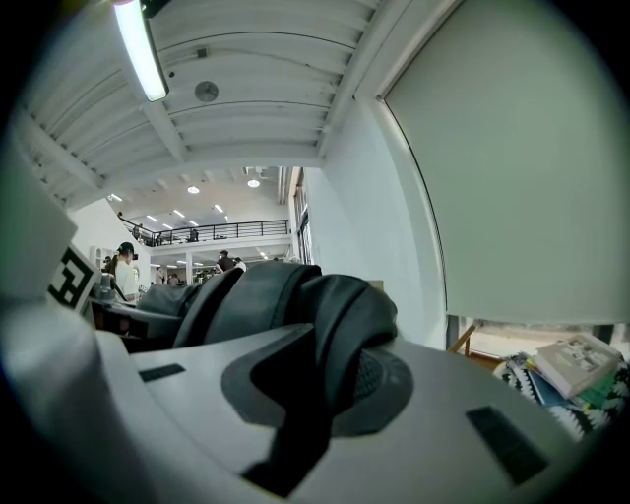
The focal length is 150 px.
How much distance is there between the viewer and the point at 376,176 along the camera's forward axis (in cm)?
92.9

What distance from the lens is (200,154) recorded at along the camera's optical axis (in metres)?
1.295

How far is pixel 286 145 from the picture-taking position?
1.595 m

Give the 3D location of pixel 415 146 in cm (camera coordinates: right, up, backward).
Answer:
(63.8, 67.6, -73.7)

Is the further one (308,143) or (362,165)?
(308,143)

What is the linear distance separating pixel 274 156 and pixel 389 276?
1.739 metres

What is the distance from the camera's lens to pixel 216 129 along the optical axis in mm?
1146

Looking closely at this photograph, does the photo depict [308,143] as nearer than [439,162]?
No

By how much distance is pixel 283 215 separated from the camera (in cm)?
473.8

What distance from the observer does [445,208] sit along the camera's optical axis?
0.652m

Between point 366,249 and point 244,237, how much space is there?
4.191m

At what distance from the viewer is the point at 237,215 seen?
4253 mm

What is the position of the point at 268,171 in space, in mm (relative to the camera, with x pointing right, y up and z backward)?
(-1469, 2342, -3991)

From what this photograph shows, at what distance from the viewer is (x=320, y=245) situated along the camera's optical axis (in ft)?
7.181

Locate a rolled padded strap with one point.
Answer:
[340,315]

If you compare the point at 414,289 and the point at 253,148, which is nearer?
the point at 414,289

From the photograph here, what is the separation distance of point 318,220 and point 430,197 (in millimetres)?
1598

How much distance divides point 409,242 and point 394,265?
190 millimetres
